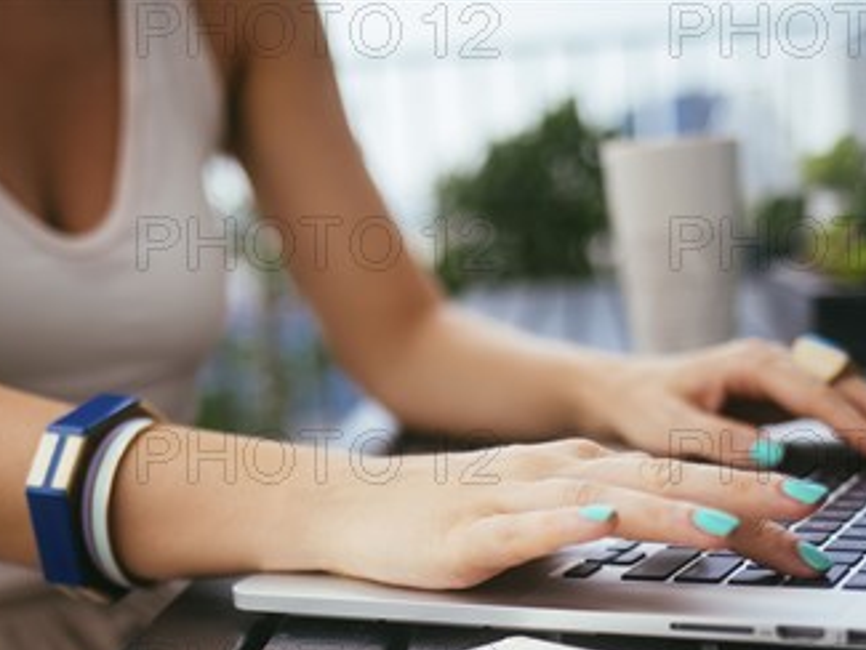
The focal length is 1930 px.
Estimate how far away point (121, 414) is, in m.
0.699
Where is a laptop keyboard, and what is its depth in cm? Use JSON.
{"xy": [840, 528], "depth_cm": 68.5}
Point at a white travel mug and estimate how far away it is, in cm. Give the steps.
Position in the image: (675, 238)
Opposite edges: (667, 139), (683, 350)
Apparent size = sqrt((683 - 667)^2 + (350 - 139)^2) = 212 px
True size ≈ 13.2 cm
Distance = focal length * true size / apparent size = 1930 * 13.2 / 212 = 120.2 cm
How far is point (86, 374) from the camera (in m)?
0.958
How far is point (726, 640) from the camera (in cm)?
59.6
